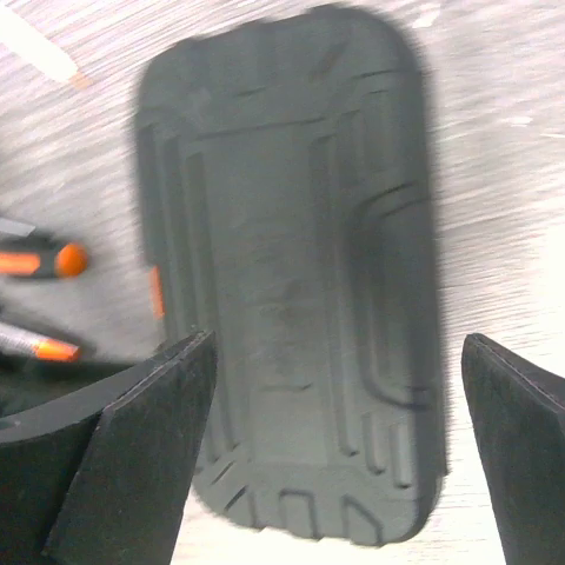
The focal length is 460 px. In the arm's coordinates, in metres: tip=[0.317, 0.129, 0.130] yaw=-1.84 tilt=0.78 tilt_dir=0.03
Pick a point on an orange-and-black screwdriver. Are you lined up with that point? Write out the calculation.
Orange-and-black screwdriver: at (27, 253)
Spot straight below the gripper: (373, 313)
Gap right in the image ~ -0.236 m
Gap up in the image ~ 0.020 m
Image right, in the arm's axes = (cos(yaw), sin(yaw)) = (cos(-1.84), sin(-1.84)) = (-0.266, -0.964)
Image up, in the arm's axes = (-sin(yaw), cos(yaw)) = (0.964, -0.266)
Move = gap right * image right + gap up * image up = -0.236 * (-0.266, -0.964) + 0.020 * (0.964, -0.266) = (0.082, 0.222) m
Goal = tip + move = (0.317, 0.129) + (0.082, 0.222) = (0.399, 0.351) m
Length of the move = sqrt(0.082**2 + 0.222**2) = 0.237 m
Lined up (within 0.02 m)? 0.237 >= 0.02, so no
